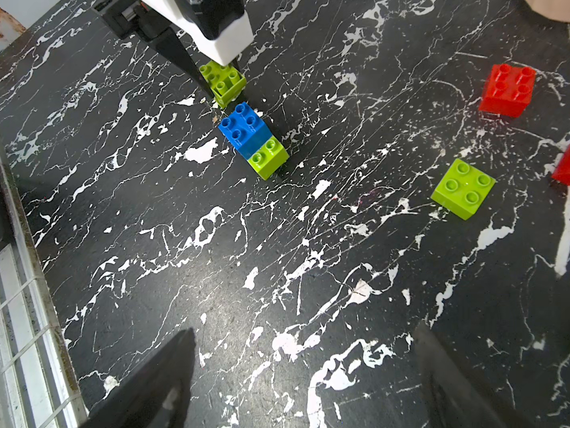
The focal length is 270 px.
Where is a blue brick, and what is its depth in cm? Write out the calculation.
Location: (243, 128)
Endpoints: (230, 114), (260, 147)
Apparent size = sqrt((260 - 230)**2 + (147 - 114)**2) = 45 px
Actual size ~ 3.7 cm
Distance = focal length * actual size / apparent size = 270 * 3.7 / 45 = 22.2 cm
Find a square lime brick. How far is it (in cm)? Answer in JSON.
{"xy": [465, 185], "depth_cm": 20.6}
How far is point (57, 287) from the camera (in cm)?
29.0
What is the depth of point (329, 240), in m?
0.237
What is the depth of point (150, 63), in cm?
36.6
